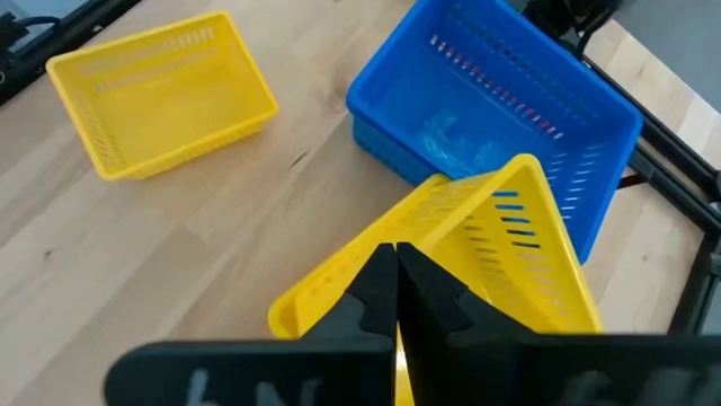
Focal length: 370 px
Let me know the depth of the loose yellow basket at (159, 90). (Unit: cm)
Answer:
35.9
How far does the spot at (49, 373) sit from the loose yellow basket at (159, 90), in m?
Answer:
0.265
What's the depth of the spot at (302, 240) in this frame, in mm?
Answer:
365
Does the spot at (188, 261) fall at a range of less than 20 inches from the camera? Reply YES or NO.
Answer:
YES
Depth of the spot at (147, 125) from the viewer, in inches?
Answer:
13.8
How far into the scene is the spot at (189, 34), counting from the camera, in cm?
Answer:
33.8
